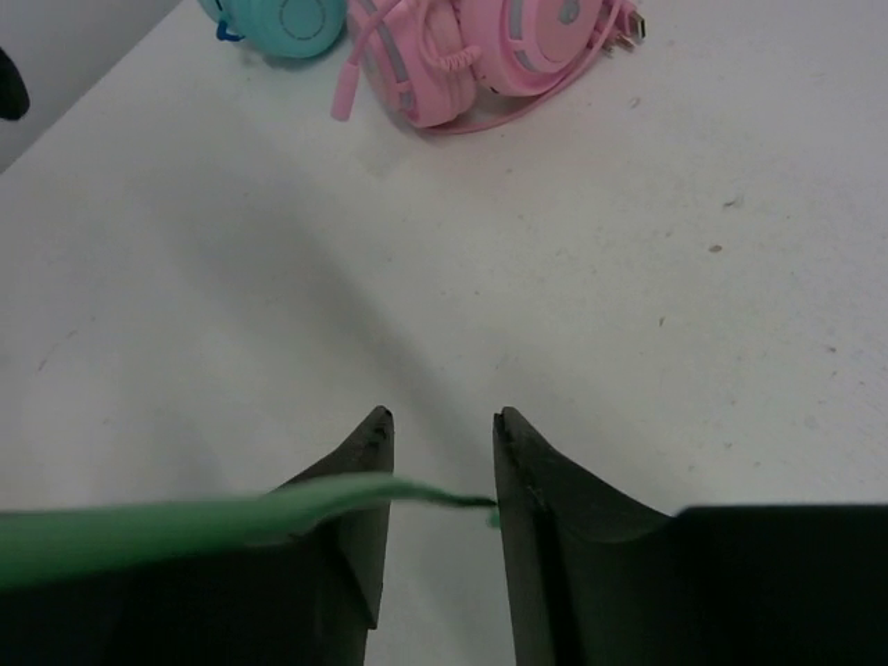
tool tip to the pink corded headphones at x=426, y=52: 0.220 m
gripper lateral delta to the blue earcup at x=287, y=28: 0.115 m to the left
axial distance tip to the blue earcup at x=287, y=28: 0.354 m
